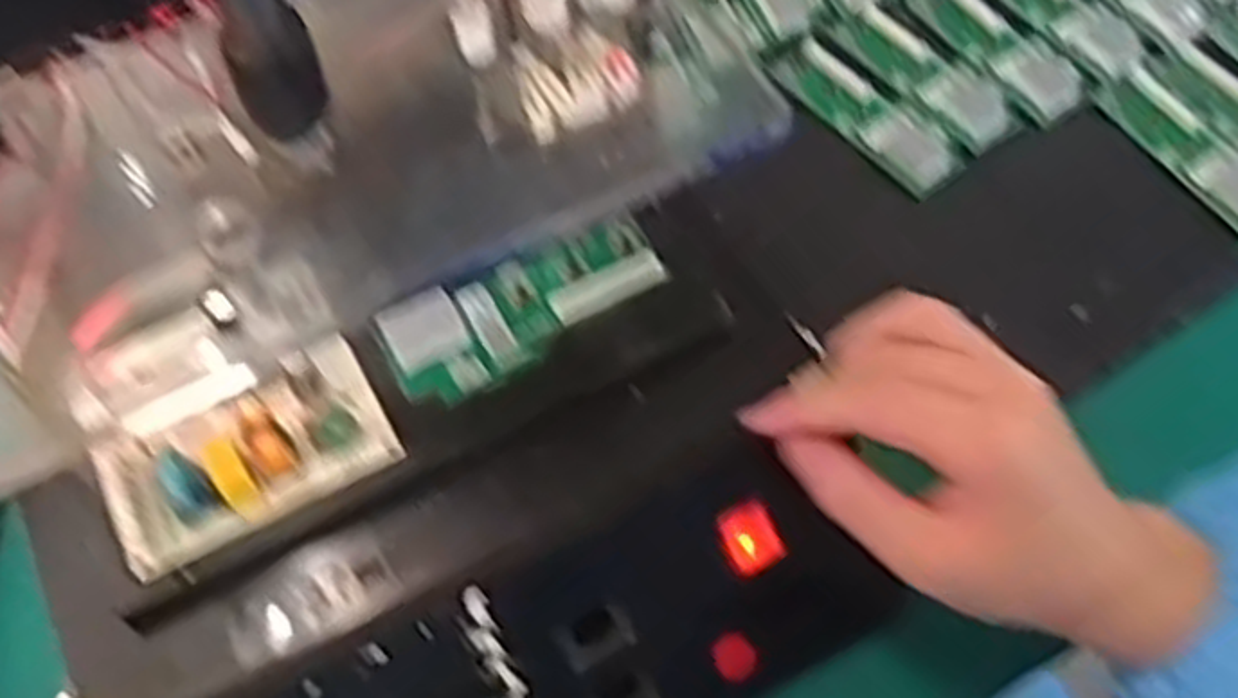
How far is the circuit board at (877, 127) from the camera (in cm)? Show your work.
Opposite edges: (794, 50), (949, 178)
Actual span ≈ 9.5 cm
Span in the image = √((949 − 794)² + (178 − 50)²) = 201 px
Focal length ≈ 1230 px
Depth = focal length × actual span / span in the image = 1230 × 9.5 / 201 = 58.1 cm
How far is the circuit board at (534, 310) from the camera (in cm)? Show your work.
Opposite edges: (391, 370), (659, 260)
Actual span ≈ 10.0 cm
Span in the image = √((659 − 391)² + (370 − 260)²) = 290 px
Depth = focal length × actual span / span in the image = 1230 × 10.0 / 290 = 42.4 cm
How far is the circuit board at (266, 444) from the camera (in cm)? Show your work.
Opposite edges: (109, 513), (371, 384)
Actual span ≈ 9.4 cm
Span in the image = √((371 − 109)² + (513 − 384)²) = 292 px
Depth = focal length × actual span / span in the image = 1230 × 9.4 / 292 = 39.6 cm
